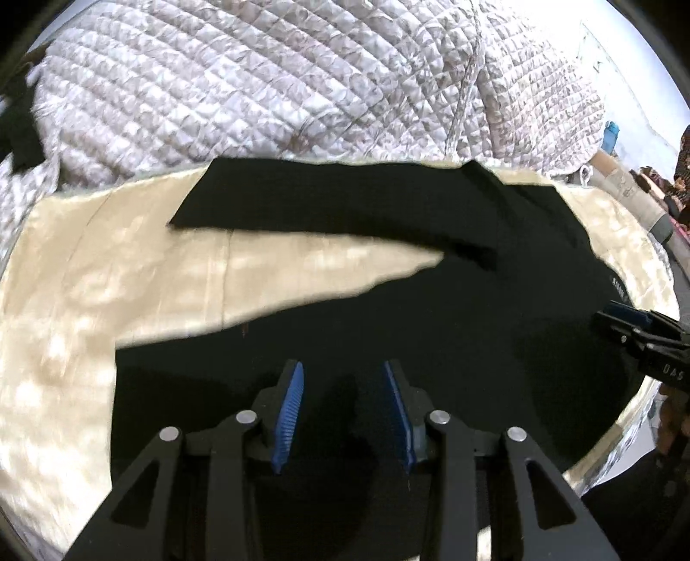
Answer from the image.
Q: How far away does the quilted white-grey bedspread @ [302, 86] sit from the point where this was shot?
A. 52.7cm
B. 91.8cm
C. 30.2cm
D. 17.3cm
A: C. 30.2cm
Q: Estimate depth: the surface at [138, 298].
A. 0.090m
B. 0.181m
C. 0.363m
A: B. 0.181m
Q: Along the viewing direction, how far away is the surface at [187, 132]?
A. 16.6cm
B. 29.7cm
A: B. 29.7cm
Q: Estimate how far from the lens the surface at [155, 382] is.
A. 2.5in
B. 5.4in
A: B. 5.4in
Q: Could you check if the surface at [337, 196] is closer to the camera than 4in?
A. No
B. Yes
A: A. No
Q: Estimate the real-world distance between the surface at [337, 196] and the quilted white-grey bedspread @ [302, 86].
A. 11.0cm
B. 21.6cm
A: B. 21.6cm
